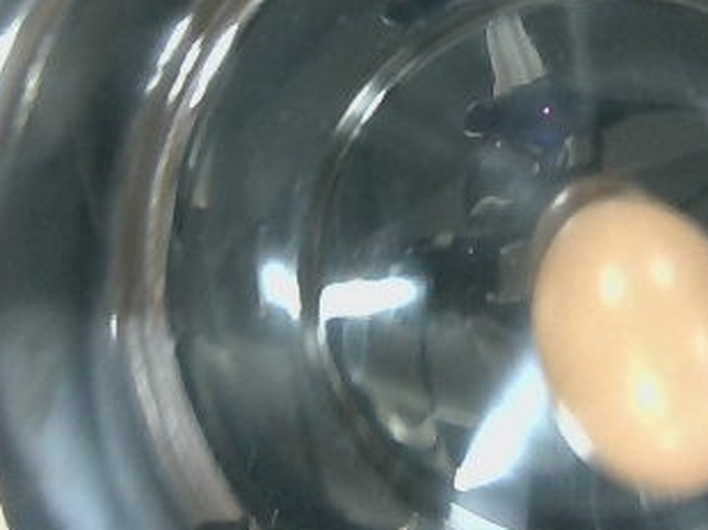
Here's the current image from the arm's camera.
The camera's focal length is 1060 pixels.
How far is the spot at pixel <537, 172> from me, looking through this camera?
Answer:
0.242 meters
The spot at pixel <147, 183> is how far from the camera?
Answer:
0.218 meters
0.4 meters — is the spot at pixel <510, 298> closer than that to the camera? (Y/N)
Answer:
Y
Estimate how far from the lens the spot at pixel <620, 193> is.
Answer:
0.239 meters
